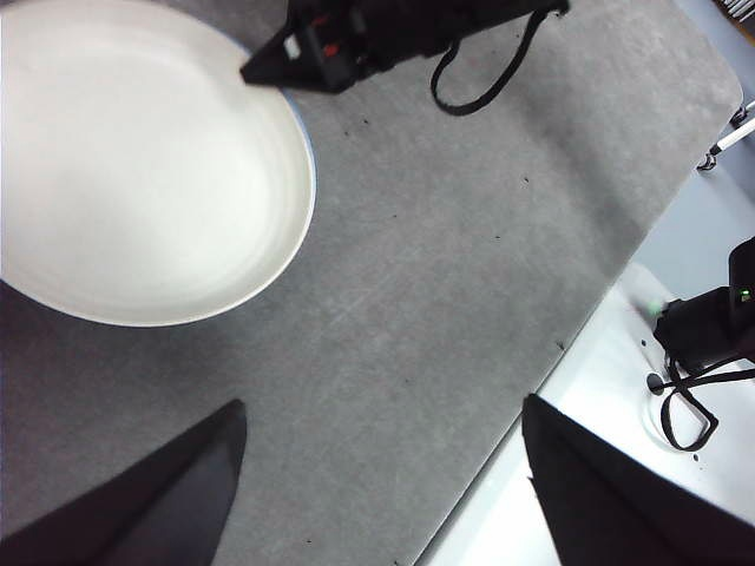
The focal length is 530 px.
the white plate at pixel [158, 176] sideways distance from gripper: Left 13.7cm.
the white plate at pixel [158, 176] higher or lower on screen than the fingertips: Higher.
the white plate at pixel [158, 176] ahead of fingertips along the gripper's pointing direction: 21.9cm.
